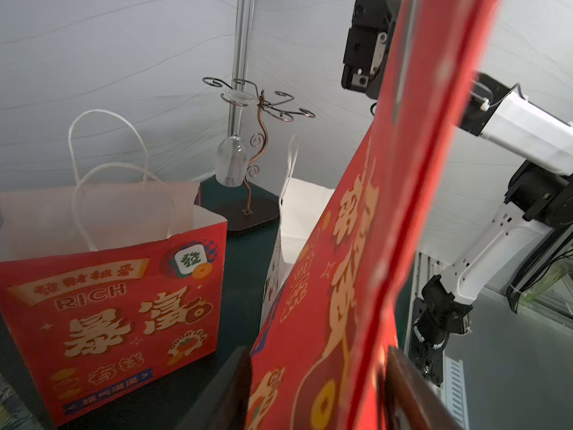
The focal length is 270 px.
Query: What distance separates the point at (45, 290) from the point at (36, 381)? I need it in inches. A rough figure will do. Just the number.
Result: 5
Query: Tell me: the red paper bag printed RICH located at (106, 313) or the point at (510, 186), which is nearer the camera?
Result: red paper bag printed RICH located at (106, 313)
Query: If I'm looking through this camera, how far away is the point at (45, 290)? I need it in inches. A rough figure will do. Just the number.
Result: 11
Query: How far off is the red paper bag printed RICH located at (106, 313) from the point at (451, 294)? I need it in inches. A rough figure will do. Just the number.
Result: 22
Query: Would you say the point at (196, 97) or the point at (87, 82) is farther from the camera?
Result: point at (196, 97)
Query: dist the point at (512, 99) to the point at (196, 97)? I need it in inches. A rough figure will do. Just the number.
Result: 29
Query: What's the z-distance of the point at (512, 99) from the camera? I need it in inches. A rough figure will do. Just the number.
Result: 11
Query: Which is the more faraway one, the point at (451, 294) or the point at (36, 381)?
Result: point at (451, 294)
